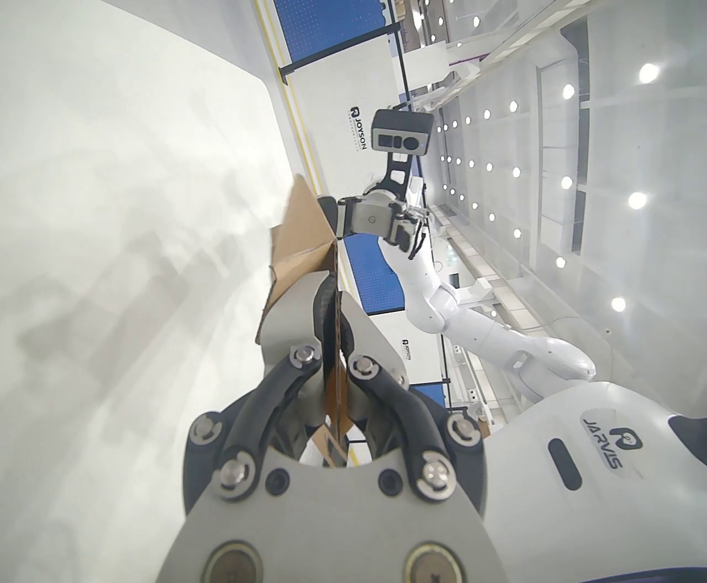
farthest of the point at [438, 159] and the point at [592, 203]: point at [438, 159]
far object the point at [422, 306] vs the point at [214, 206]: point at [422, 306]
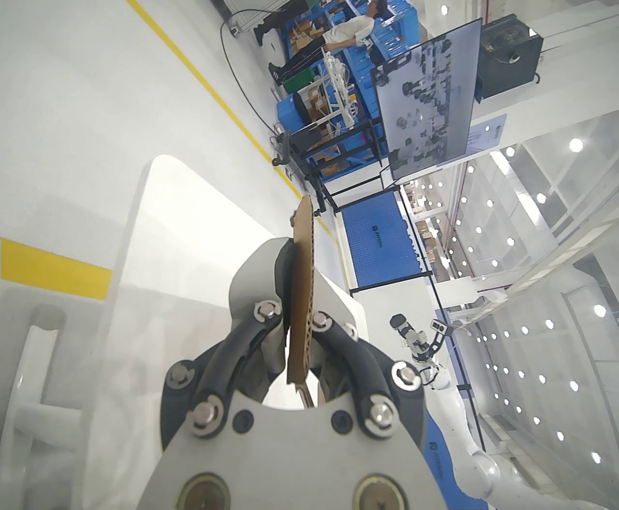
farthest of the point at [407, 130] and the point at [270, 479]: point at [407, 130]
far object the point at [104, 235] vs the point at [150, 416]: point at [104, 235]
